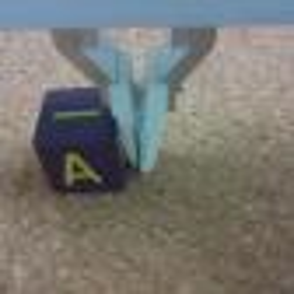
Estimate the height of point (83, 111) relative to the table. 4.0 centimeters
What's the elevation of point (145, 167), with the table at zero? 0.0 centimeters
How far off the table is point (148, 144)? 1.9 centimeters
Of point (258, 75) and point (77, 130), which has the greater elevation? point (77, 130)
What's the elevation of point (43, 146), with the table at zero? 3.6 centimeters
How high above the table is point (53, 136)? 3.8 centimeters
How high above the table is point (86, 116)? 4.0 centimeters
